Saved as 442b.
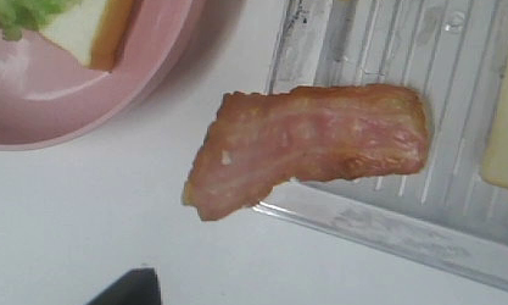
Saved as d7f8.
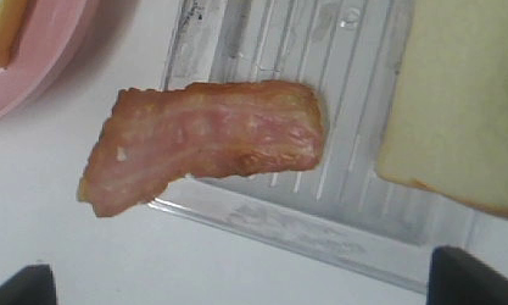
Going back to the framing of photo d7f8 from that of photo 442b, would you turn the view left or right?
Right

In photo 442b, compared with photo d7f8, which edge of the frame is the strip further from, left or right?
Left

